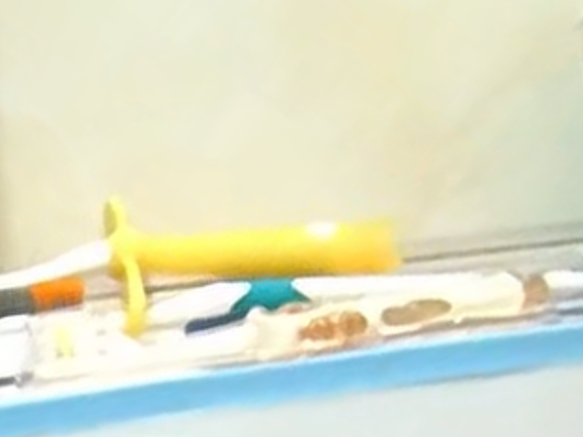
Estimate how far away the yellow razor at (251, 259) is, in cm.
43.8
